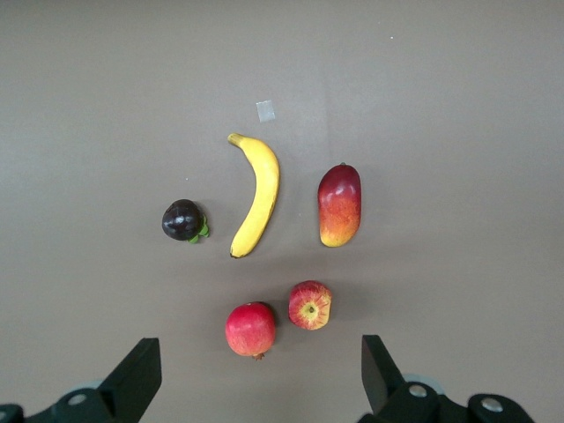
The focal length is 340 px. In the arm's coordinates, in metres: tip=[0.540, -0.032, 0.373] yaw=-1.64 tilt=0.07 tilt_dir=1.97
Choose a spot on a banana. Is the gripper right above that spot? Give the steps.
Banana: pixel (259, 195)
Going straight down, the gripper lands at: (293, 225)
Gap right in the picture ≈ -0.050 m
Gap up in the picture ≈ 0.051 m
Picture right, in the arm's axes = (cos(yaw), sin(yaw)) = (cos(-1.64), sin(-1.64)) = (-0.069, -0.998)
Picture up, in the arm's axes = (-sin(yaw), cos(yaw)) = (0.998, -0.069)
Move = gap right × picture right + gap up × picture up = -0.050 × (-0.069, -0.998) + 0.051 × (0.998, -0.069) = (0.054, 0.046) m
New position = tip + move = (0.540, -0.032) + (0.054, 0.046) = (0.594, 0.014) m
Length of the move = √(0.054² + 0.046²) = 0.071 m
Lined up (within 0.02 m)? 0.071 ≥ 0.02, so no
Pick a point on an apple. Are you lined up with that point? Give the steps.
Apple: pixel (310, 305)
Going straight down, the gripper lands at: (293, 225)
Gap right in the picture ≈ 0.024 m
Gap up in the picture ≈ -0.103 m
Picture right, in the arm's axes = (cos(yaw), sin(yaw)) = (cos(-1.64), sin(-1.64)) = (-0.069, -0.998)
Picture up, in the arm's axes = (-sin(yaw), cos(yaw)) = (0.998, -0.069)
Move = gap right × picture right + gap up × picture up = 0.024 × (-0.069, -0.998) + (-0.103) × (0.998, -0.069) = (-0.104, -0.017) m
New position = tip + move = (0.540, -0.032) + (-0.104, -0.017) = (0.436, -0.049) m
Length of the move = √((-0.104)² + (-0.017)²) = 0.105 m
Lined up (within 0.02 m)? 0.105 ≥ 0.02, so no
